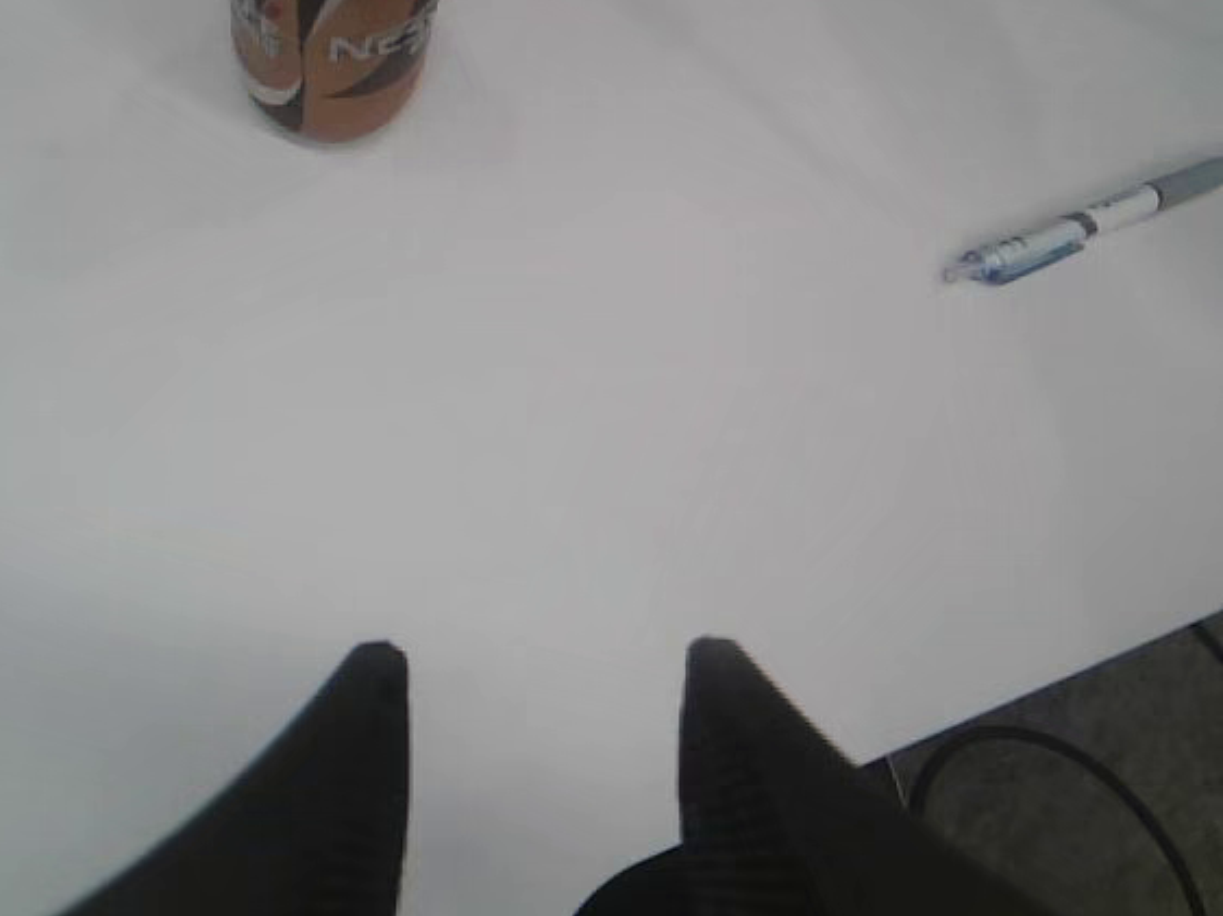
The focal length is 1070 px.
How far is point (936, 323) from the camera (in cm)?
38.3
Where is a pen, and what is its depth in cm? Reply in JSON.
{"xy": [1082, 229], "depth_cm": 39.2}
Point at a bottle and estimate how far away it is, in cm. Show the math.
Location: (336, 40)
Opposite edges: (233, 46), (427, 46)
Apparent size = 427 − 233 = 194 px
Physical size ≈ 5.5 cm
Depth = focal length × physical size / apparent size = 1070 × 5.5 / 194 = 30.3 cm
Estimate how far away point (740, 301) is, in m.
0.366
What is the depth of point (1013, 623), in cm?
36.9
